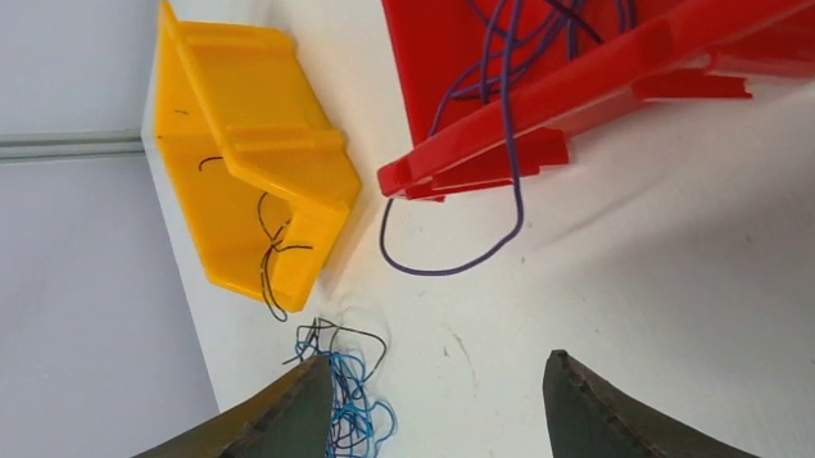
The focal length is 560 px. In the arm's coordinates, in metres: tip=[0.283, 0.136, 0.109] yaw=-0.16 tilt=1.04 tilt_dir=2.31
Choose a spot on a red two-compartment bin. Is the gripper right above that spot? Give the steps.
Red two-compartment bin: at (720, 33)
Where the gripper would land: (649, 294)
Error right in the image ≈ 0.055 m
Error up in the image ≈ 0.077 m
Image right, in the arm's axes = (cos(yaw), sin(yaw)) = (cos(-0.16), sin(-0.16)) = (0.987, -0.159)
Image up, in the arm's axes = (-sin(yaw), cos(yaw)) = (0.159, 0.987)
Move = error right × image right + error up × image up = 0.055 × (0.987, -0.159) + 0.077 × (0.159, 0.987) = (0.067, 0.067) m
Goal = tip + move = (0.283, 0.136) + (0.067, 0.067) = (0.350, 0.203) m
Length of the move = √(0.067² + 0.067²) = 0.095 m
Lined up (within 0.02 m)? 0.095 ≥ 0.02, so no
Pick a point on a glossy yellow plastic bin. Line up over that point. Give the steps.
Glossy yellow plastic bin: at (252, 144)
Where the gripper would land: (649, 294)
Error right in the image ≈ -0.211 m
Error up in the image ≈ 0.049 m
Image right, in the arm's axes = (cos(yaw), sin(yaw)) = (cos(-0.16), sin(-0.16)) = (0.987, -0.159)
Image up, in the arm's axes = (-sin(yaw), cos(yaw)) = (0.159, 0.987)
Move = error right × image right + error up × image up = -0.211 × (0.987, -0.159) + 0.049 × (0.159, 0.987) = (-0.200, 0.082) m
Goal = tip + move = (0.283, 0.136) + (-0.200, 0.082) = (0.083, 0.218) m
Length of the move = √((-0.200)² + 0.082²) = 0.216 m
Lined up to begin with (within 0.02 m)? 0.216 ≥ 0.02, so no
